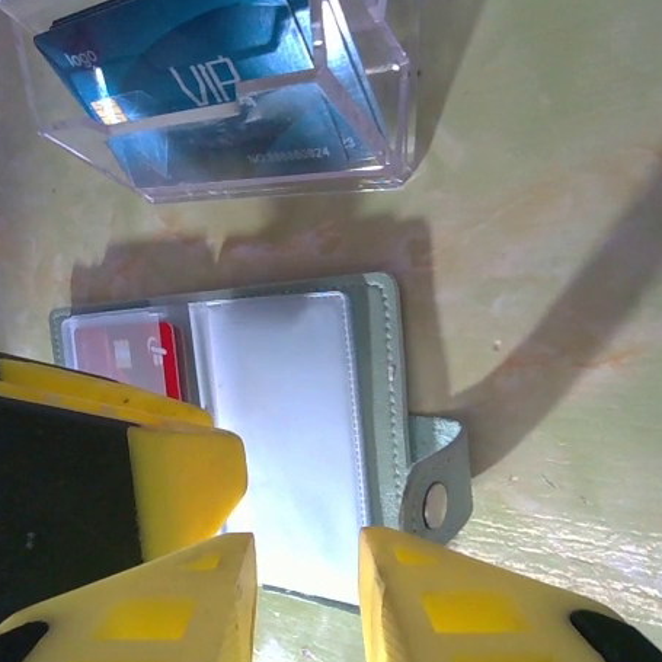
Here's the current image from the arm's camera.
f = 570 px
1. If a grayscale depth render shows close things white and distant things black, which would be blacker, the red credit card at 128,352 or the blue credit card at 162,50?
The red credit card.
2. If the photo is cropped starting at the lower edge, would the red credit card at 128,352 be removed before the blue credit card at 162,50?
Yes.
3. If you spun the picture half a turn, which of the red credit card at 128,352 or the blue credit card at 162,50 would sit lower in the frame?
The blue credit card.
